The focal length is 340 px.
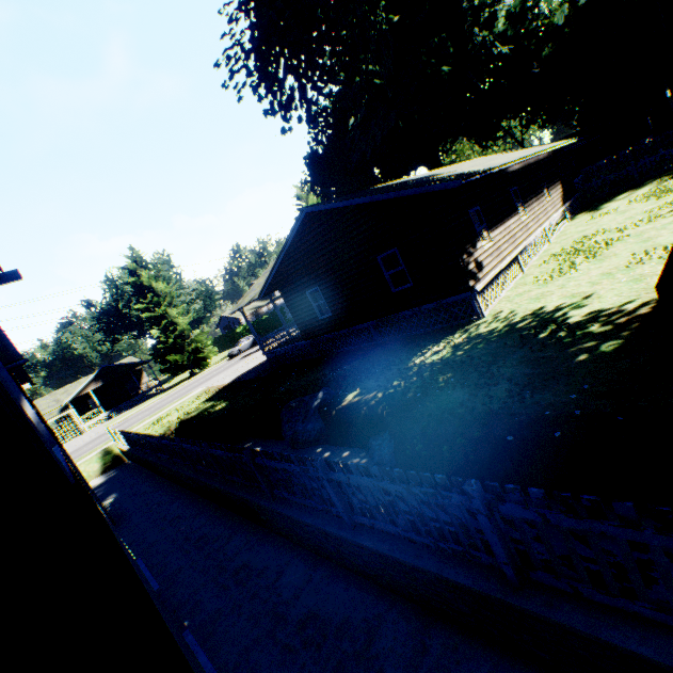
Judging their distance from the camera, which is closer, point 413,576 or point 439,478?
point 439,478

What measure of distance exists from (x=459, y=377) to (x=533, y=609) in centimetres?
555

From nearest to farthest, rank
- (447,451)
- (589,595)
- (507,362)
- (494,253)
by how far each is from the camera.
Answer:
1. (589,595)
2. (447,451)
3. (507,362)
4. (494,253)

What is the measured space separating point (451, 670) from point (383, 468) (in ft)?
7.86

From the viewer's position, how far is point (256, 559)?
7.39m

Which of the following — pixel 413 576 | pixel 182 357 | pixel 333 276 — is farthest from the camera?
pixel 182 357

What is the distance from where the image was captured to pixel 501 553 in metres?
3.38

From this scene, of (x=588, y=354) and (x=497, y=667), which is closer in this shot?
(x=497, y=667)

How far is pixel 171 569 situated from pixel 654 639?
31.1 ft

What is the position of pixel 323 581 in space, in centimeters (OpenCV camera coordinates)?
(-22, 431, 601)

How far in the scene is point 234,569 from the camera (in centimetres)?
744

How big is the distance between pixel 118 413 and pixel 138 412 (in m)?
14.9

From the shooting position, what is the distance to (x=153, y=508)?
1275 centimetres

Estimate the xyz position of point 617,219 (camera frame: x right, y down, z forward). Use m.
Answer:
(13.50, -5.64, 16.42)

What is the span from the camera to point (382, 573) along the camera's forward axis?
202 inches

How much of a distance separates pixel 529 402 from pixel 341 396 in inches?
244

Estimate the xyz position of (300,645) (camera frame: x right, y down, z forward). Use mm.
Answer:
(-543, 4635, 5133)

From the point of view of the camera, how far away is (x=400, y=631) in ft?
15.3

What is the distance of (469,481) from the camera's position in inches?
132

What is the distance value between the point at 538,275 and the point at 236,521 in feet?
45.6

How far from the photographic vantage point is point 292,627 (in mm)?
5469

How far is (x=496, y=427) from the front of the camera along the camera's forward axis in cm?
611

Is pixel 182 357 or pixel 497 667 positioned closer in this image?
pixel 497 667
